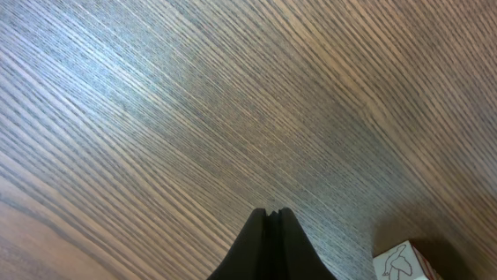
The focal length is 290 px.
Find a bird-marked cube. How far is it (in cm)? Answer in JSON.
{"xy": [401, 265], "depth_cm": 18.7}
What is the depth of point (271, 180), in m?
0.189
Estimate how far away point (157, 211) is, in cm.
20.6
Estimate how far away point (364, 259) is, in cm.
21.0
